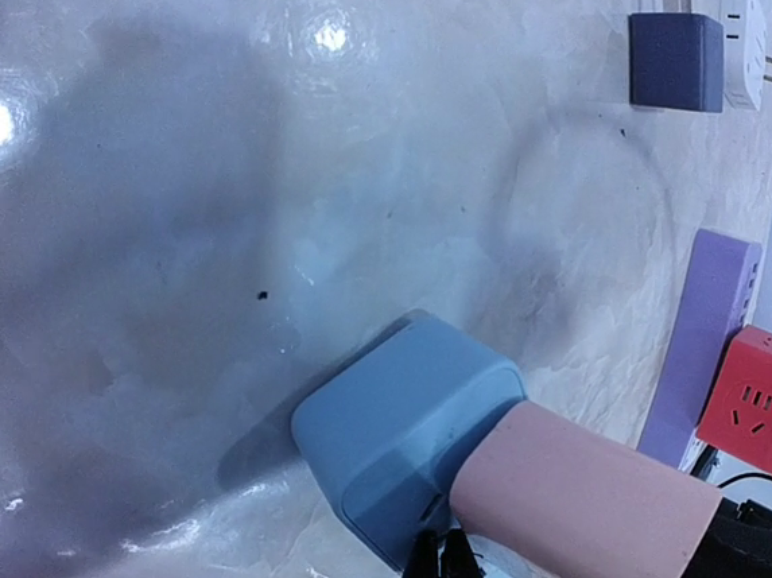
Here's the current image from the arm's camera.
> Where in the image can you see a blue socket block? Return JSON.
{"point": [391, 426]}
